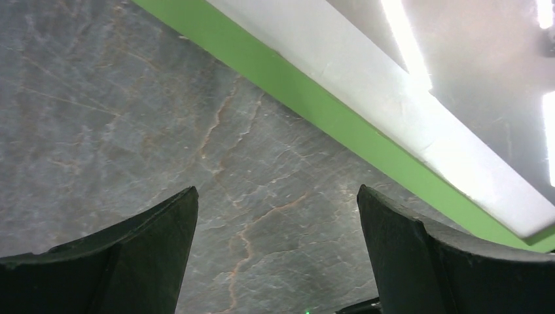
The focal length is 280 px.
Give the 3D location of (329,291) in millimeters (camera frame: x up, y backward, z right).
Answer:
(-154, -327, 55)

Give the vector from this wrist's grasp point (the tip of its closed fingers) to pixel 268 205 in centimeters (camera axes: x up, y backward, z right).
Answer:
(-2.2, -9.8, -1.0)

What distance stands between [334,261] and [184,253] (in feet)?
0.67

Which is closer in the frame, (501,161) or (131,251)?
(131,251)

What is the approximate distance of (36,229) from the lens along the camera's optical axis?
26.7 cm

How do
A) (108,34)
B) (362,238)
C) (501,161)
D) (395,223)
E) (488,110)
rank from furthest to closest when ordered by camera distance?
(362,238) > (501,161) > (488,110) > (108,34) > (395,223)

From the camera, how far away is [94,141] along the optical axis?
0.21 metres

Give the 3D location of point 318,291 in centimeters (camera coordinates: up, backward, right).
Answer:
(-15.4, -32.8, 4.2)

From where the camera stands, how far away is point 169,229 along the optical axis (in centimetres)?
11.0

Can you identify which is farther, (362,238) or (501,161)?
(362,238)

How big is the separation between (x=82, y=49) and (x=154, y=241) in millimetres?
145

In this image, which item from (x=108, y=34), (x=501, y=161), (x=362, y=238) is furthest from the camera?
(x=362, y=238)

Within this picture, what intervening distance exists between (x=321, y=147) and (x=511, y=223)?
190 mm

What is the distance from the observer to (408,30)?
162 mm

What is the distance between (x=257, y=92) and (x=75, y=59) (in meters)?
0.12

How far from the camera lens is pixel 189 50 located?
0.567ft

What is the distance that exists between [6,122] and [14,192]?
74 mm

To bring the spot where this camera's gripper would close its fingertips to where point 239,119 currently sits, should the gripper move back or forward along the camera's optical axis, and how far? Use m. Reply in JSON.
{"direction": "forward", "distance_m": 0.051}

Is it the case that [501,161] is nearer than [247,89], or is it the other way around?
[247,89]

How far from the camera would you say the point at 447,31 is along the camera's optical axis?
16.2 cm

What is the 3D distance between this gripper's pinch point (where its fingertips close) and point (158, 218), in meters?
0.07

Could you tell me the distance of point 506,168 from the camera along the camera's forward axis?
219mm

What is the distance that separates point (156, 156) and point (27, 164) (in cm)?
10.5

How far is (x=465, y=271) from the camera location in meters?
0.06

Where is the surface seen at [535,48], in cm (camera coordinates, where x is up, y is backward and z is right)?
(6.5, -16.6, 14.9)

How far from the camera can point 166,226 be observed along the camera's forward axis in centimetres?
10.7

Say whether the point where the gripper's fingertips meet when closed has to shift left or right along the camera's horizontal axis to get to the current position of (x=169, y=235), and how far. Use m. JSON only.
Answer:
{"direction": "left", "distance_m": 0.042}
